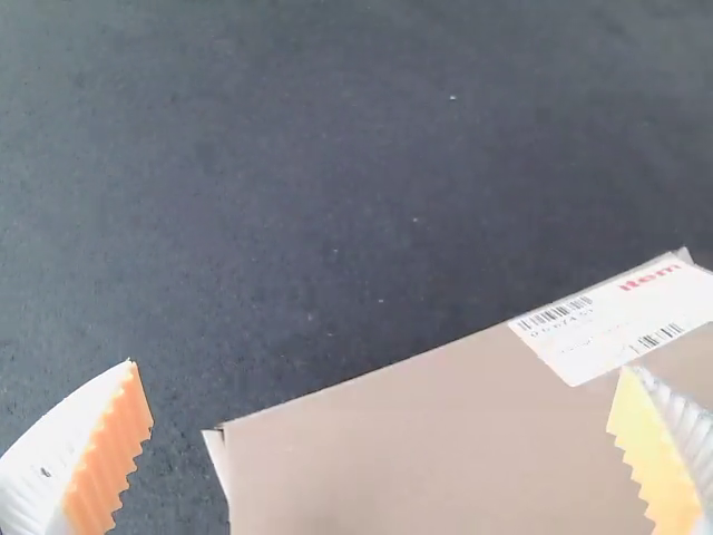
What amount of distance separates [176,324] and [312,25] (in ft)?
0.608

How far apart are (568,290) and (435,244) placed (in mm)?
68

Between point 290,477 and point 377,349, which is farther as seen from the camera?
point 377,349

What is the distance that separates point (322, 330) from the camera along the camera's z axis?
272mm

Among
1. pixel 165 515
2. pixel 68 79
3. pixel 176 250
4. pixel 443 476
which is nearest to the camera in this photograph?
pixel 443 476

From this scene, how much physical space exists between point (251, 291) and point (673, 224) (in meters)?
0.220

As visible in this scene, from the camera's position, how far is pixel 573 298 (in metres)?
0.196

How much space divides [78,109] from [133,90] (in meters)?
0.037

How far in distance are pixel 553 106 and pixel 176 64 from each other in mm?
214

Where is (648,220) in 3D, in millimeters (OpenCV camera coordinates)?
(139, -31, 296)

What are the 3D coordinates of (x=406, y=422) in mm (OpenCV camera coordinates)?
(6, 40, 168)

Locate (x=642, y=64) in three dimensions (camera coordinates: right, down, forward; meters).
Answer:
(0.160, -0.133, 0.329)

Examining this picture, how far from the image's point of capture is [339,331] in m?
0.272

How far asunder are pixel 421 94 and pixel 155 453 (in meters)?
0.224

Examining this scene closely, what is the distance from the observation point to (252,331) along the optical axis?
0.271 m

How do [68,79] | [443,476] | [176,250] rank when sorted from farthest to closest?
[68,79] > [176,250] > [443,476]

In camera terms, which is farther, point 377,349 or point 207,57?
point 207,57

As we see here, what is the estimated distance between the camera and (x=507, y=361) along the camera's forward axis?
0.591ft

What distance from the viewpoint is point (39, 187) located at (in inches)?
11.44

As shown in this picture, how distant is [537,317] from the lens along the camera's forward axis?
192mm

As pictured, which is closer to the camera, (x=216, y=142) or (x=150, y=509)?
(x=150, y=509)

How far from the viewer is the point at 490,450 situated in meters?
0.158

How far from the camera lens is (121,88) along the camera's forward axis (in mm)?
312
